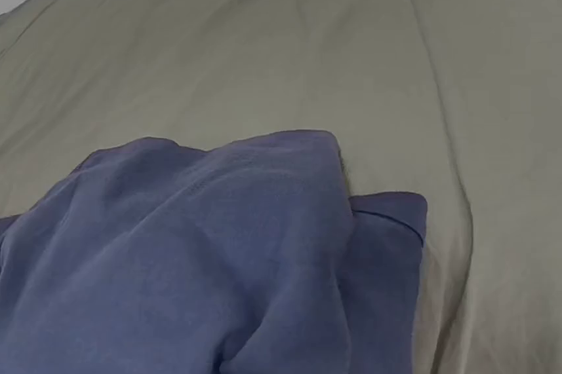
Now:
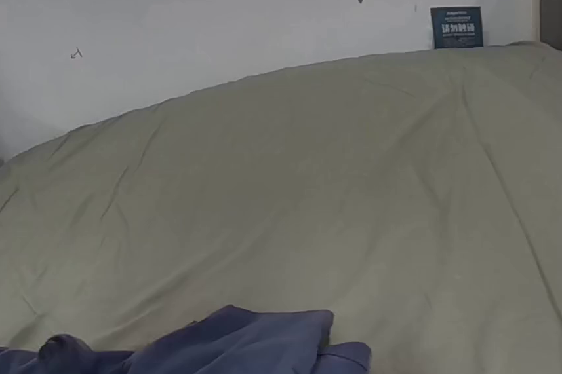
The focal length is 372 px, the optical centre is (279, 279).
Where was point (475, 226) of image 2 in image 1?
[350, 56]
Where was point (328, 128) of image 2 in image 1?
out of view
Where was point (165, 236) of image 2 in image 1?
out of view
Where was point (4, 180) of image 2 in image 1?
out of view
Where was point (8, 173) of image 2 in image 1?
out of view
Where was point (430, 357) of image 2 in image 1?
hidden
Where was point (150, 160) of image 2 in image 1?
[26, 36]
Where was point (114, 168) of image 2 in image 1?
out of view
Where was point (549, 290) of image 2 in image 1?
[456, 153]
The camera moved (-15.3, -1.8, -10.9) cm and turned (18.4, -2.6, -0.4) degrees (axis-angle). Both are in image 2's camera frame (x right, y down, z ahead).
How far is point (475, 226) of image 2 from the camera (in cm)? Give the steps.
Match in image 1: (350, 56)
Lens distortion: too large to triangulate
Depth ≈ 36.8 cm
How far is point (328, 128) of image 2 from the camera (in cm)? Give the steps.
Match in image 1: out of view, so can't triangulate
Depth ≈ 60.4 cm
